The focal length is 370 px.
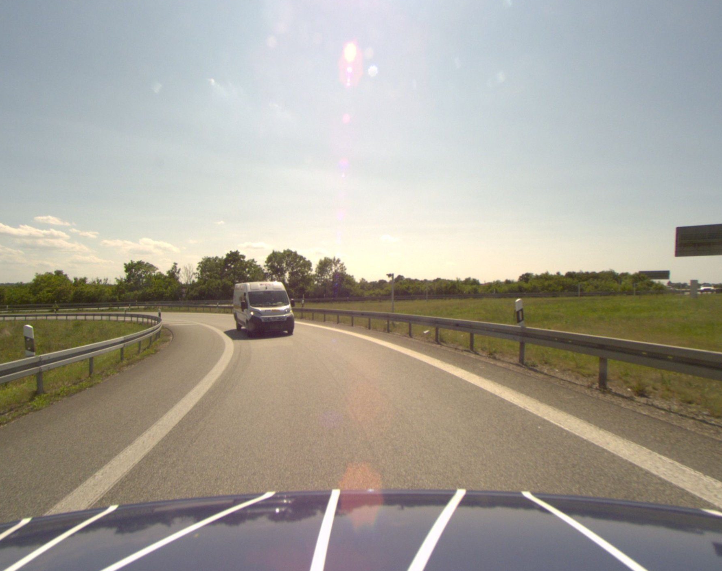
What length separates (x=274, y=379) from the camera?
7.71 m

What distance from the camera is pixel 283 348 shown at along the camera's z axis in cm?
1254

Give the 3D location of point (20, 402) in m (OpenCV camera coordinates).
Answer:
(-6.28, 2.15, 6.28)

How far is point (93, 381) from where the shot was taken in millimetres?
8237

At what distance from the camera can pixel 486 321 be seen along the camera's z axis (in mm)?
19365

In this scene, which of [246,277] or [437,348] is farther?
[246,277]

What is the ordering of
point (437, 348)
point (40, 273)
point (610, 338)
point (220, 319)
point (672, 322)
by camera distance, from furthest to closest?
point (40, 273), point (220, 319), point (672, 322), point (610, 338), point (437, 348)

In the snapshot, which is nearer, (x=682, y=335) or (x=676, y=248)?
(x=682, y=335)

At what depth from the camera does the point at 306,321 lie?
23.2 meters

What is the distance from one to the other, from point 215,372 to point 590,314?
739 inches

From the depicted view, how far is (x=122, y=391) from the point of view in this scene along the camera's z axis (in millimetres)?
7171

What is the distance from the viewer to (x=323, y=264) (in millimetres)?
59757

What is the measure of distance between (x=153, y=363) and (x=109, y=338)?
13.9 m

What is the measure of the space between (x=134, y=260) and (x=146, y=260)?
237 cm

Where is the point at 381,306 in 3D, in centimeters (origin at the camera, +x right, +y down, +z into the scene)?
(195, 218, 3795)

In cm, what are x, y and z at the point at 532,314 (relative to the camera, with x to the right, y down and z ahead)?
(966, 169, 2188)

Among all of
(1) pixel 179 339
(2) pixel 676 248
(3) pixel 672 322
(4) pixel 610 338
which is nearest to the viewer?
(4) pixel 610 338

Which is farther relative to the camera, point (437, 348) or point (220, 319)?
point (220, 319)

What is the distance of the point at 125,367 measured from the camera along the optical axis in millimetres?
9952

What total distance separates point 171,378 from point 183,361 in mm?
2776

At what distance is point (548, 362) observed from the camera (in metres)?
7.67

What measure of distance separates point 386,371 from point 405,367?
0.60m

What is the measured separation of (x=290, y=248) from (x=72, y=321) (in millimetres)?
36549
